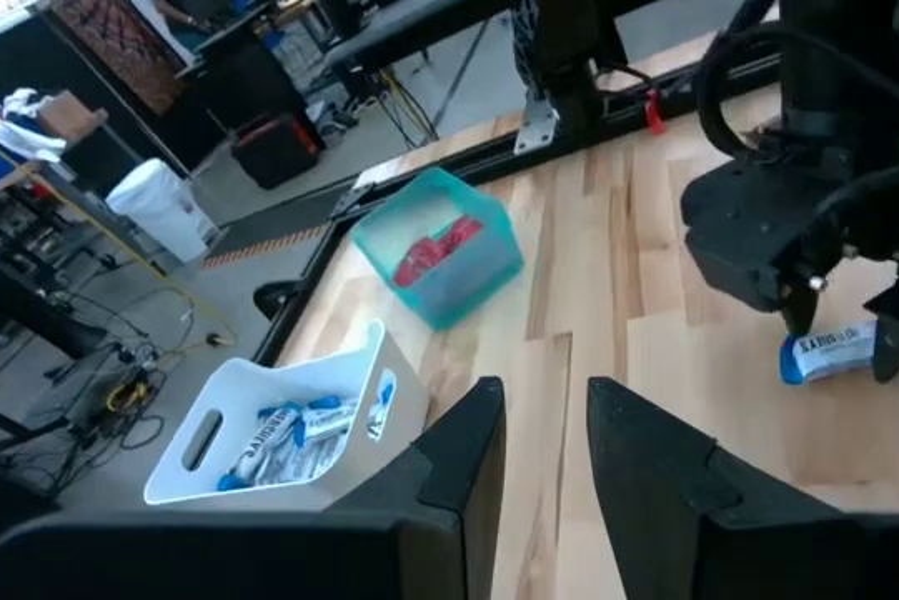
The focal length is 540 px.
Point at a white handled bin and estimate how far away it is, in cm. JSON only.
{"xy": [247, 385], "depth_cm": 49.1}
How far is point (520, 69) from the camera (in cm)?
59.4
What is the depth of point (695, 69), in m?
0.580
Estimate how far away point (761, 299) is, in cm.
23.1
